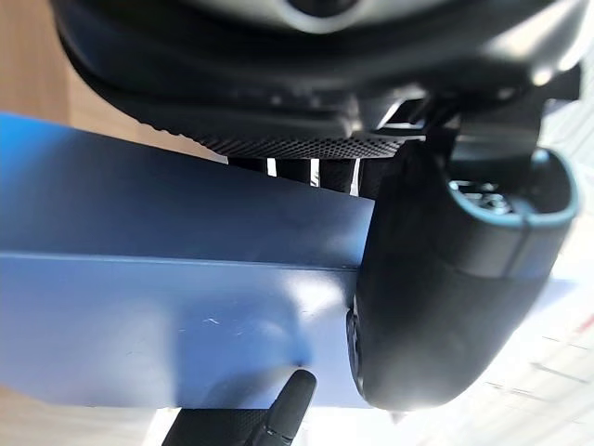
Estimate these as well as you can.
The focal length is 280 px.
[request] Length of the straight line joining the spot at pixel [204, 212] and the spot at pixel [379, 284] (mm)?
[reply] Close to 54 millimetres.
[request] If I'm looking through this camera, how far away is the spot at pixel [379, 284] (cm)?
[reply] About 6.0 centimetres.
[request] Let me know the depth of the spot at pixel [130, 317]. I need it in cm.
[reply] Close to 8.8 centimetres.
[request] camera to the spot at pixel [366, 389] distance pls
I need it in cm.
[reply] Around 8.0 centimetres.
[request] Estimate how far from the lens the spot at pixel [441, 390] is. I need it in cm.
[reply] Maybe 6.8 centimetres.
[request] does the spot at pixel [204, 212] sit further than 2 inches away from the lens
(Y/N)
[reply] Y.
